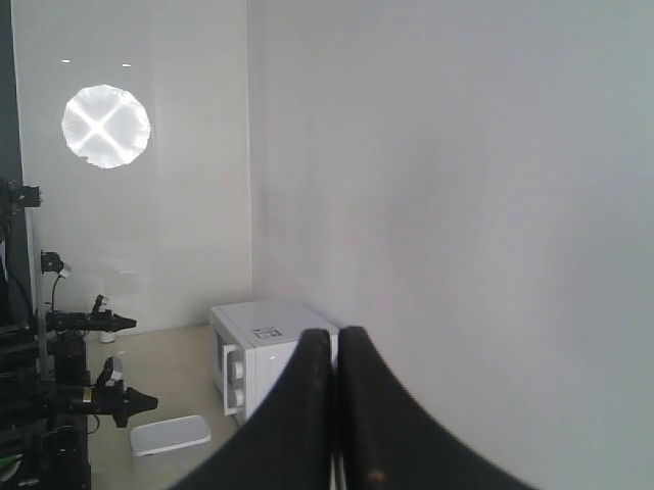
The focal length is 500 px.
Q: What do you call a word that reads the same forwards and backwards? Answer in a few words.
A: A palindrome
Q: Which is nearest the camera out of the spot located at (261,348) and pixel (57,161)?
A: the spot located at (261,348)
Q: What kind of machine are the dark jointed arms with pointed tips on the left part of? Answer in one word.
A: Robot
Q: in the picture how much farther away pixel (118,242) is than pixel (220,357)
Roughly is fine.
A: 0.6 metres
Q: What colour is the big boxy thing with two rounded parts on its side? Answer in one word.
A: White
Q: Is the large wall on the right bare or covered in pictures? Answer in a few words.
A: It's bare
Q: distance camera the small white lidded box located at (170,437)
Roughly is fine.
A: 1.2 metres
Q: distance between the spot located at (261,348) and the small white lidded box located at (170,437)? Roughly is fine.
A: 0.3 metres
